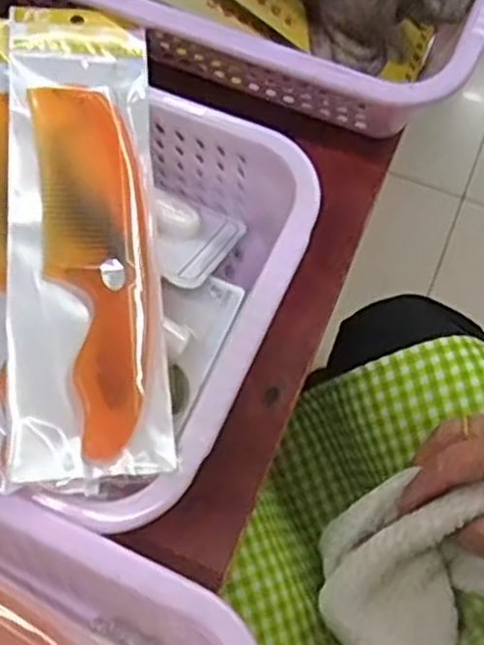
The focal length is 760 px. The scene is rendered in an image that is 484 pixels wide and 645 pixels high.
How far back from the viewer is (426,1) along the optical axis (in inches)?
17.27

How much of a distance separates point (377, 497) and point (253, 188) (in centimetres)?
19.0

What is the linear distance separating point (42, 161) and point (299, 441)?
268 millimetres

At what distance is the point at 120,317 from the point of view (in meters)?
0.36

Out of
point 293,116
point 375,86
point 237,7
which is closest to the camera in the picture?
point 375,86

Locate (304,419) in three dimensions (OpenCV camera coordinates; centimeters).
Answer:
(4.4, 6.8, 53.8)

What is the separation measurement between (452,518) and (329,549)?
87 millimetres

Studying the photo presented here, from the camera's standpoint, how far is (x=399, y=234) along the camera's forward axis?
1.12 m

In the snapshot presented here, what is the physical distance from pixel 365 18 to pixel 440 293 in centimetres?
76.4

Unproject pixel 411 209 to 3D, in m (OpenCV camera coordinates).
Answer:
(0.246, -0.165, 1.094)

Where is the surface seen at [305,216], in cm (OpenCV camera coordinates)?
(3.3, -5.5, 38.9)

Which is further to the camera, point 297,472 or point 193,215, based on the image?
point 297,472

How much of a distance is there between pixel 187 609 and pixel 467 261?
2.914ft

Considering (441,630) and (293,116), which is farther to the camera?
(293,116)

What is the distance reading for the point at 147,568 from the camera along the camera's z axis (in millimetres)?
324

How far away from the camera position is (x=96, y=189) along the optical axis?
38.6cm

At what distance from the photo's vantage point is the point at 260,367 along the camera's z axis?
436 mm

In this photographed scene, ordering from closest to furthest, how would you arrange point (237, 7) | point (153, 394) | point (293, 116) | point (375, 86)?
point (153, 394) < point (375, 86) < point (237, 7) < point (293, 116)

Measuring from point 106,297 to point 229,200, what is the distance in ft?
0.39

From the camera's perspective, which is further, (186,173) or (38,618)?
(186,173)

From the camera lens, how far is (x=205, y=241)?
1.412ft

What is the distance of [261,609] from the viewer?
1.407 ft

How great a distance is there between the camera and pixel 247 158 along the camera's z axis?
418 millimetres
